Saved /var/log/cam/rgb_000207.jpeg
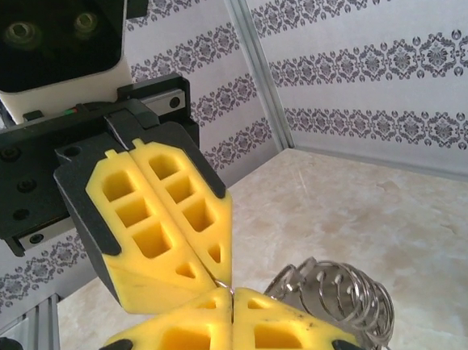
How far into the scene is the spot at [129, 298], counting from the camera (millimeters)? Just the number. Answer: 107
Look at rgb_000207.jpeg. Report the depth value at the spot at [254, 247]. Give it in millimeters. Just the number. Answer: 603
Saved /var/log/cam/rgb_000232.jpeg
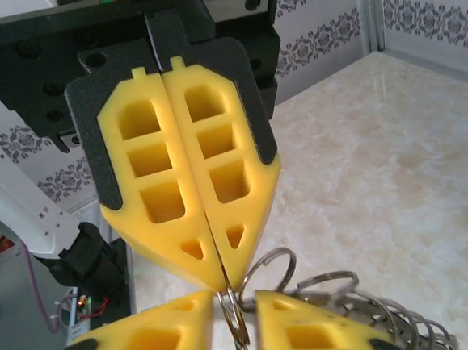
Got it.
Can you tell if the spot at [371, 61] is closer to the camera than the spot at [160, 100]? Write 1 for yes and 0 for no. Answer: 0
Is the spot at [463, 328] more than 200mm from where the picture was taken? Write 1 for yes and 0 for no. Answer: 1
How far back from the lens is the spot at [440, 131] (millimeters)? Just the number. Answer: 531
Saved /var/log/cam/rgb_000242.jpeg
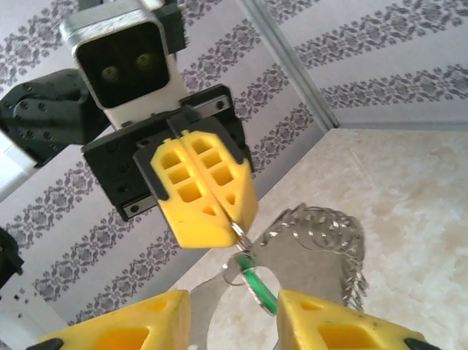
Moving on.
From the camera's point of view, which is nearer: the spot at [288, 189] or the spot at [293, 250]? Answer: spot at [293, 250]
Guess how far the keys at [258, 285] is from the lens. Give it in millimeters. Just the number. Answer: 144
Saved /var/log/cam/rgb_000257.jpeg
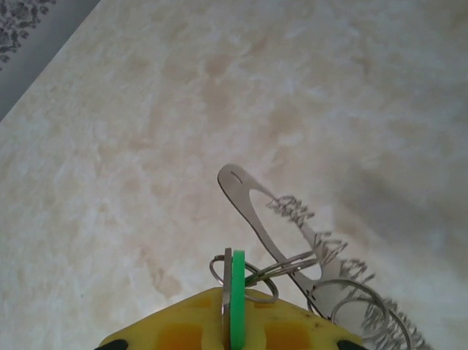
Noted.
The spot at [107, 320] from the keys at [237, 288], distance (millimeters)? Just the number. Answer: 357
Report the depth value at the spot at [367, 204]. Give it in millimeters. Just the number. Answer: 282
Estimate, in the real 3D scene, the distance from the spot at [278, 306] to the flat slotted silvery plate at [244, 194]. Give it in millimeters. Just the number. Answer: 260
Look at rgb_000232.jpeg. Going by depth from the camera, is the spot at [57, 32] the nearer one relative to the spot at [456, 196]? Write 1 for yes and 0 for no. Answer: 1
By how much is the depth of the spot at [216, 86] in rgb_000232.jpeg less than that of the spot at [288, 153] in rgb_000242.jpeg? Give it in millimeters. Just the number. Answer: 832
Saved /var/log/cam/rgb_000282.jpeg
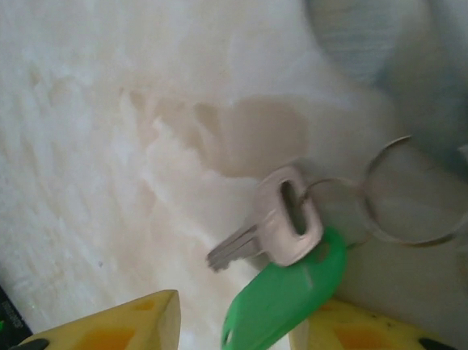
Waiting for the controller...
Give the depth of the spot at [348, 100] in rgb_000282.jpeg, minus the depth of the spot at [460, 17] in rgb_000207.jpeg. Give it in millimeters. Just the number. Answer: -394
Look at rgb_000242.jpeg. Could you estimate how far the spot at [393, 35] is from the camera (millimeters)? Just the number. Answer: 587
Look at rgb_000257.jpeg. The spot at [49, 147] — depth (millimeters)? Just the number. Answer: 518
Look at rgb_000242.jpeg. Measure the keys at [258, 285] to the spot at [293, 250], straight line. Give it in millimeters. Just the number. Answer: 28
